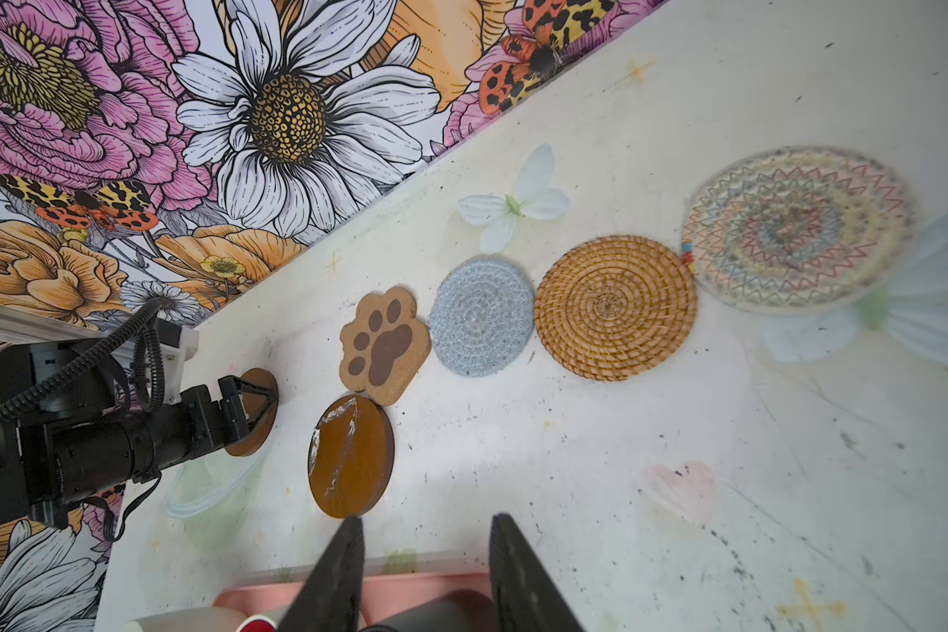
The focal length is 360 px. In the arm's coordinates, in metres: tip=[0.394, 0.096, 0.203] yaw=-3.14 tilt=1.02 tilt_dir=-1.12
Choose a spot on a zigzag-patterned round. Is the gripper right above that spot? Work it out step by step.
Zigzag-patterned round: at (800, 221)
Where the gripper would land: (587, 509)
Offset right in the image ≈ 0.151 m
Offset up in the image ≈ 0.152 m
Image right, in the arm's axes = (cos(yaw), sin(yaw)) = (cos(-3.14), sin(-3.14)) = (-1.000, -0.002)
Image up, in the arm's axes = (-sin(yaw), cos(yaw)) = (0.002, -1.000)
Move = offset right * image right + offset up * image up = 0.151 * (-1.000, -0.002) + 0.152 * (0.002, -1.000) = (-0.151, -0.152) m
New position = tip + move = (0.394, 0.096) + (-0.151, -0.152) = (0.243, -0.056) m
Length of the move = sqrt((-0.151)^2 + (-0.152)^2) = 0.214 m
Lined up (within 0.02 m)? 0.214 >= 0.02, so no
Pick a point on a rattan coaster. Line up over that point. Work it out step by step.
Rattan coaster: at (617, 300)
Where the gripper would land: (587, 509)
Offset right in the image ≈ 0.044 m
Offset up in the image ≈ 0.131 m
Image right, in the arm's axes = (cos(yaw), sin(yaw)) = (cos(-3.14), sin(-3.14)) = (-1.000, -0.002)
Image up, in the arm's axes = (-sin(yaw), cos(yaw)) = (0.002, -1.000)
Move = offset right * image right + offset up * image up = 0.044 * (-1.000, -0.002) + 0.131 * (0.002, -1.000) = (-0.044, -0.131) m
New position = tip + move = (0.394, 0.096) + (-0.044, -0.131) = (0.350, -0.035) m
Length of the move = sqrt((-0.044)^2 + (-0.131)^2) = 0.138 m
Lined up already (within 0.02 m)? 0.138 >= 0.02, so no
